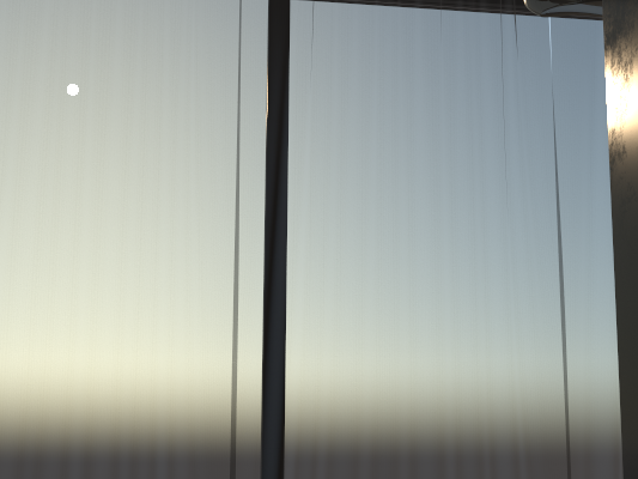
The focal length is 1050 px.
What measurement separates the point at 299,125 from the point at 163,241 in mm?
584

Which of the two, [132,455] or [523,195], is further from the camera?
[523,195]

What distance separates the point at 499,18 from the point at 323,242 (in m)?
1.02

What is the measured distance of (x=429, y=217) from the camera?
11.5 feet

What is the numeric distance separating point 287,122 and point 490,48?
2.48 feet

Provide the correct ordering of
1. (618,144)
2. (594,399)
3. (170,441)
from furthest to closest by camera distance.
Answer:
(594,399), (170,441), (618,144)

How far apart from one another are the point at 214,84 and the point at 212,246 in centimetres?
55

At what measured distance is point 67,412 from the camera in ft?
10.9

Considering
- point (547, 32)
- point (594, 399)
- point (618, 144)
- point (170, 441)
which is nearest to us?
point (618, 144)

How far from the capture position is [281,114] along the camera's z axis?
11.8 feet

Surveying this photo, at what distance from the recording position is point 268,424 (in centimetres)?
335

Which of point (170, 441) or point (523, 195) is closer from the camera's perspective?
point (170, 441)

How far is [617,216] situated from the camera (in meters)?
0.50

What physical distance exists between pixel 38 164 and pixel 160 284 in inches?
21.6

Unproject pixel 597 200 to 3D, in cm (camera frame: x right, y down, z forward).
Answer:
(97, -14, 362)

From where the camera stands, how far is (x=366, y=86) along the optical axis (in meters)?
3.56

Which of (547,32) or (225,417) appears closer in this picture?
(225,417)

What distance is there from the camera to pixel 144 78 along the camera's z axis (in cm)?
351

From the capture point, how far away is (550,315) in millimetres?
3510

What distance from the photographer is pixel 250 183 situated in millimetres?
3490

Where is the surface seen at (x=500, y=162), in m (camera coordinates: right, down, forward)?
(0.62, -0.26, 3.55)

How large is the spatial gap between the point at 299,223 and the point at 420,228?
418mm

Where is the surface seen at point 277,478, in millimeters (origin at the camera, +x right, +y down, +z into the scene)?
(-129, 741, 3264)
